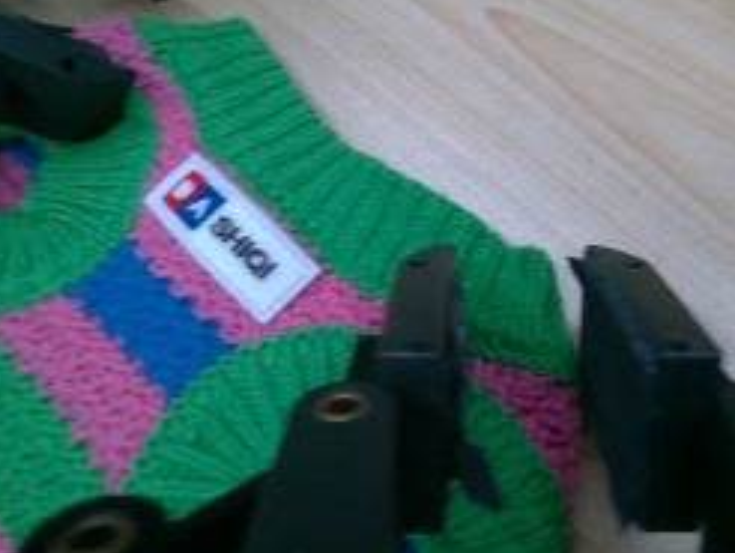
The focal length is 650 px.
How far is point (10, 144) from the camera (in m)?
0.139
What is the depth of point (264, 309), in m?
0.098
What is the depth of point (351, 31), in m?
0.155
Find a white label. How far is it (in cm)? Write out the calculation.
Position in the image: (222, 228)
Edge pixels: (202, 265), (259, 208)
Size in pixels = sqrt((259 - 202)^2 + (265 - 208)^2) = 81 px
True size ≈ 1.3 cm
Depth = focal length * true size / size in pixels = 650 * 1.3 / 81 = 10.4 cm
